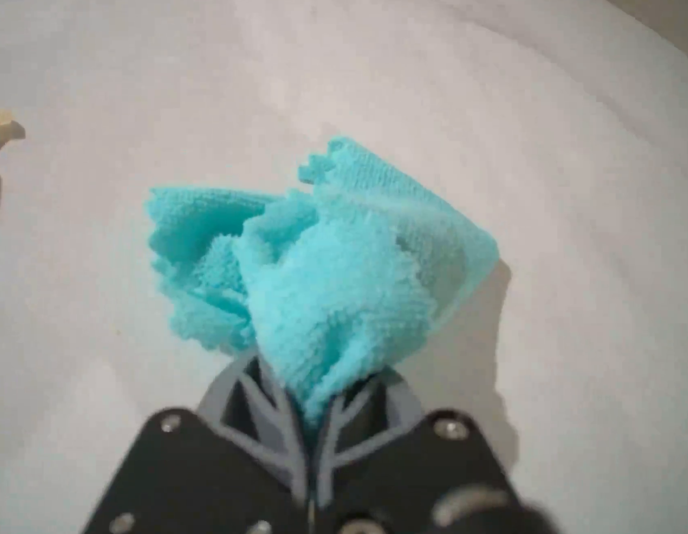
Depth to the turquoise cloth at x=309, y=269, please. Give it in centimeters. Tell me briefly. The turquoise cloth at x=309, y=269 appears at a camera distance of 9.1 cm.
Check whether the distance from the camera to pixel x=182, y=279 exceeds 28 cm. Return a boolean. false
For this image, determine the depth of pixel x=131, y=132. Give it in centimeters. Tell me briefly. Measured from the camera, pixel x=131, y=132 is 14.9 cm away.
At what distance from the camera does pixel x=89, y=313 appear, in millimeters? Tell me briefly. Pixel x=89, y=313 is at a depth of 112 mm.
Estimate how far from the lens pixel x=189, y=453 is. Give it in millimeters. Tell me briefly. From the viewpoint of this photo, pixel x=189, y=453 is 65 mm away.
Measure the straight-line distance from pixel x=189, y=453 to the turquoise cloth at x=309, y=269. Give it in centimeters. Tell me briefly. The straight-line distance between pixel x=189, y=453 and the turquoise cloth at x=309, y=269 is 4.4 cm.
